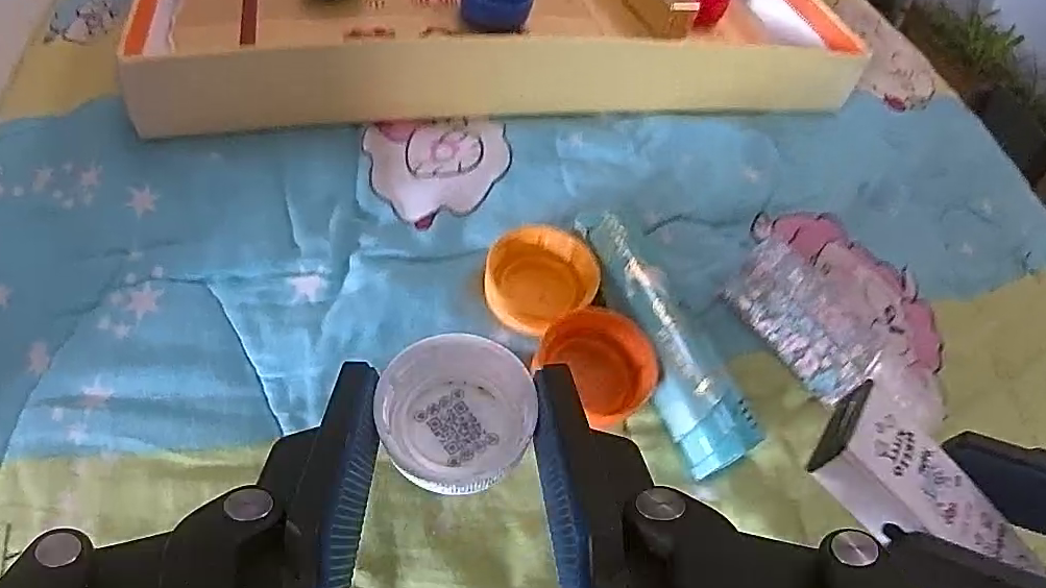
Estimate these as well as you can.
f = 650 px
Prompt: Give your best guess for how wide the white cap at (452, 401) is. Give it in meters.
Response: approximately 0.032 m

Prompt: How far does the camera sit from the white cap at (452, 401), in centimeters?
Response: approximately 12.1 cm

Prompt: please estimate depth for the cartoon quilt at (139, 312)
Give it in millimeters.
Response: approximately 156 mm

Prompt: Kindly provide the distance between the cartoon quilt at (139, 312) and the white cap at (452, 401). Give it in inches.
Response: approximately 3.6 in

